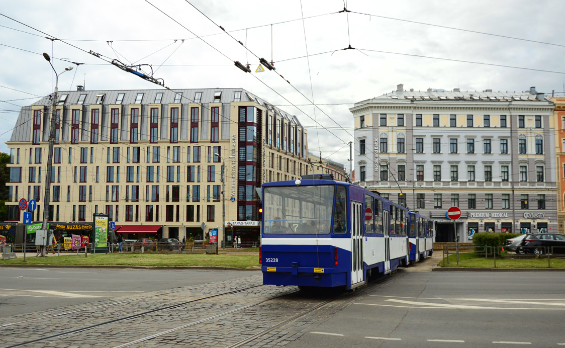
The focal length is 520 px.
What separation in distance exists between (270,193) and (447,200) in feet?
169

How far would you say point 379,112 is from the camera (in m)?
61.8

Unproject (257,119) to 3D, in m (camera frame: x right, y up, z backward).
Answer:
(-3.41, 7.48, -72.05)

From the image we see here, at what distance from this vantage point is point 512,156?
202 ft

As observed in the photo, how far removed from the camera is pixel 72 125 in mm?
73360

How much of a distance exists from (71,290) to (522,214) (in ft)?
185

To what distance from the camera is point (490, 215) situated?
2382 inches

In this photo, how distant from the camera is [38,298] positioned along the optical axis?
13031 mm

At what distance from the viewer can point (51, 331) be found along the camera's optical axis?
867cm

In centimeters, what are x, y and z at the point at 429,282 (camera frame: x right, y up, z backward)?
(509, -377, -1801)

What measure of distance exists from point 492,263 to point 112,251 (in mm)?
30182

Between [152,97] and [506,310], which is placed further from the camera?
[152,97]

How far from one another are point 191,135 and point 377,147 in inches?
1034

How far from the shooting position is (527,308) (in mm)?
11521

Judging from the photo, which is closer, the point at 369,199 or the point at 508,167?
the point at 369,199

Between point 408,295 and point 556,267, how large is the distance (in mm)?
13199

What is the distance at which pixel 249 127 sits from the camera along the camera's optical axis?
233 ft

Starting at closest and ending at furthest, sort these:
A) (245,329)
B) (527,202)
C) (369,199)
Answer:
1. (245,329)
2. (369,199)
3. (527,202)

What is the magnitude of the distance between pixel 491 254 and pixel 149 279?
19.1 m

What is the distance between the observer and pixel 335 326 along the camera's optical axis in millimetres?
9222

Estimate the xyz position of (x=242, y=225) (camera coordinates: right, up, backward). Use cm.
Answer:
(-545, -687, -7048)

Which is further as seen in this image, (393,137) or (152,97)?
(152,97)

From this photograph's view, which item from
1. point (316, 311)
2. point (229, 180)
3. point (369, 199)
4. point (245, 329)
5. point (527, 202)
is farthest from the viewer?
point (229, 180)
